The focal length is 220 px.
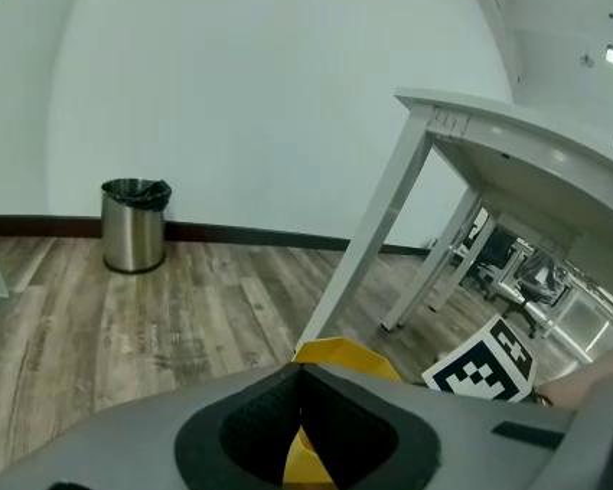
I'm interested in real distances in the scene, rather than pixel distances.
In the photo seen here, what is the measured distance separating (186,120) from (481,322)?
2326 millimetres

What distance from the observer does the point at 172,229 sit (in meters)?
0.900

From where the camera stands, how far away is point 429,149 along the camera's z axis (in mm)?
392

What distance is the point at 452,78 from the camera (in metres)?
1.320

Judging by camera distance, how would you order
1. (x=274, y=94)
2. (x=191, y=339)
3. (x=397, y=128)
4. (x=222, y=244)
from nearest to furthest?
(x=191, y=339), (x=274, y=94), (x=222, y=244), (x=397, y=128)

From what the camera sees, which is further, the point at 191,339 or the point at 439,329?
the point at 439,329

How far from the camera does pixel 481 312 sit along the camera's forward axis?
1.658m

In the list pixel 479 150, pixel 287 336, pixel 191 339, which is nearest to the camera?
pixel 479 150

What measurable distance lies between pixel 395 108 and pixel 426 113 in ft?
3.604

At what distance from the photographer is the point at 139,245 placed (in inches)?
25.07

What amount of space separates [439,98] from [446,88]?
1651 millimetres

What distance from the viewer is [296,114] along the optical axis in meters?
0.944

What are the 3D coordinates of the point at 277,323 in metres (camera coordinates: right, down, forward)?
(-0.101, 0.278, 0.734)

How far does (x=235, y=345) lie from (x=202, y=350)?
0.100 meters

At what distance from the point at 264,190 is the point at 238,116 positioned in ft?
1.231

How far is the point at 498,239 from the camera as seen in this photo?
1968 mm

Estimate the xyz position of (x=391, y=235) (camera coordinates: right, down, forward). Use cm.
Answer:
(73.7, -8.5, 182.3)

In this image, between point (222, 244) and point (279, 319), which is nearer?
point (279, 319)

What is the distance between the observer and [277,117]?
909mm

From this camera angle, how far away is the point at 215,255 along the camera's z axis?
95.8cm

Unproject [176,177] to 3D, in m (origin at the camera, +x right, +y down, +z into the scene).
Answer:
(-0.544, -0.289, 0.817)

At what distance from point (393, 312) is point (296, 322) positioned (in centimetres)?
45.3

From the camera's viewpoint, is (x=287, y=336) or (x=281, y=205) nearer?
(x=287, y=336)
